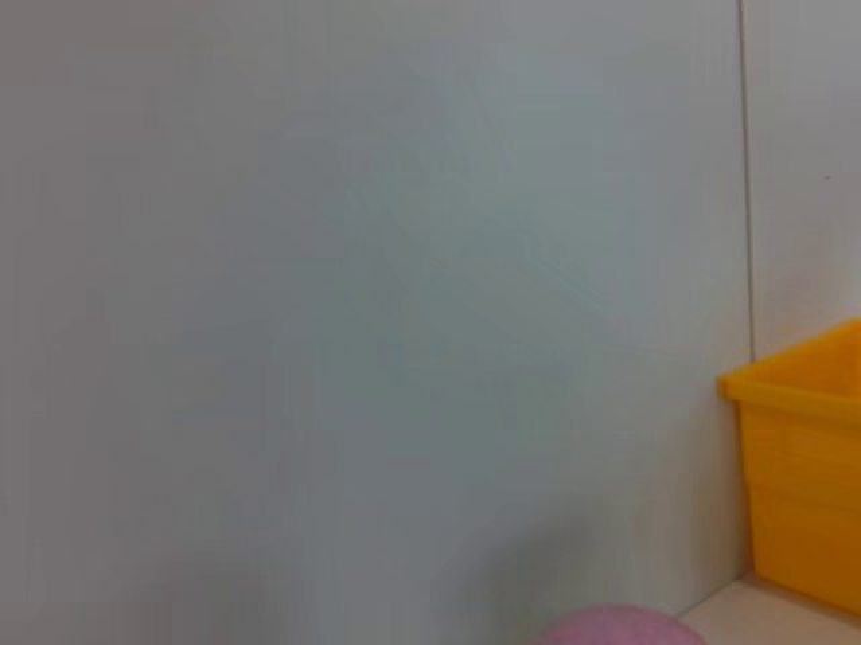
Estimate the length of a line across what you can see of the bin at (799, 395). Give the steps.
Physical size: about 12.8 cm
Edge pixels: (791, 350), (791, 587)
Size in pixels = 587 - 350 = 237 px
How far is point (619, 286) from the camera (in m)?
0.385
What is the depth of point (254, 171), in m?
0.274
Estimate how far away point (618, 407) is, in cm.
39.3
